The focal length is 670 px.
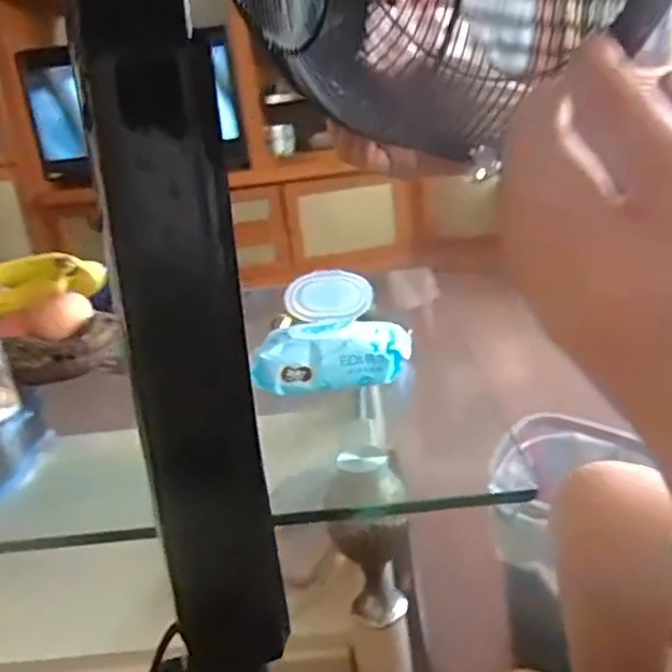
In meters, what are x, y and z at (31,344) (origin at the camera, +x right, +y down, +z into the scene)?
(-0.399, 0.011, 0.875)

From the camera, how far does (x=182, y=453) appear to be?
29.8cm

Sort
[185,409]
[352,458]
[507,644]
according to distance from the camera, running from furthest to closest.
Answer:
[507,644] → [352,458] → [185,409]

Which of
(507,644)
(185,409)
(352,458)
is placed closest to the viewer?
(185,409)

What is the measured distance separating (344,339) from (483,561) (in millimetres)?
448

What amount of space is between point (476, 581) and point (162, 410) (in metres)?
0.829

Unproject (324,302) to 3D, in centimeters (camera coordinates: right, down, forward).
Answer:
(-1.4, -4.2, 82.9)

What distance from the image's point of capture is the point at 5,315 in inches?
36.14

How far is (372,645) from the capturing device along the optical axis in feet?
2.418

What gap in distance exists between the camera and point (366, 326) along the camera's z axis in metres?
0.836

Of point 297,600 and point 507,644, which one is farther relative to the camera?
point 507,644

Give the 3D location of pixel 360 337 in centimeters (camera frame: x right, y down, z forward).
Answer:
(2.9, 0.2, 80.8)

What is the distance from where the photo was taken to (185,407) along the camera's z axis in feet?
0.947

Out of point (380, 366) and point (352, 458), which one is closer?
point (352, 458)

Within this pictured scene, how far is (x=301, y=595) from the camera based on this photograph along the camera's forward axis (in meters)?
0.750

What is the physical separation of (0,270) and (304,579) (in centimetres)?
60.0

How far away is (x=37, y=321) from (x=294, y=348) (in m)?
0.378

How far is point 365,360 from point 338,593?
27.1cm

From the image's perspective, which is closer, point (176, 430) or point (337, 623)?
point (176, 430)

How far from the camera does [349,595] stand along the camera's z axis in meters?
0.770

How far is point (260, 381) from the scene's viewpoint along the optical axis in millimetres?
780

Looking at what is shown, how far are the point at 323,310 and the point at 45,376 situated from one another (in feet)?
1.301

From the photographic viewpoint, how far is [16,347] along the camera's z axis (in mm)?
872
